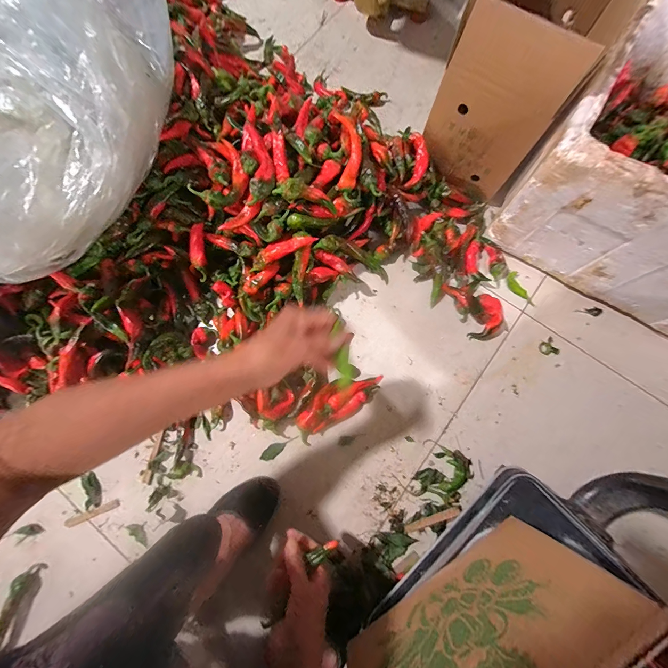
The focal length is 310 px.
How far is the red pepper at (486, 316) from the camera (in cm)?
58.1
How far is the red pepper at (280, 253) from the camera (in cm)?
53.3
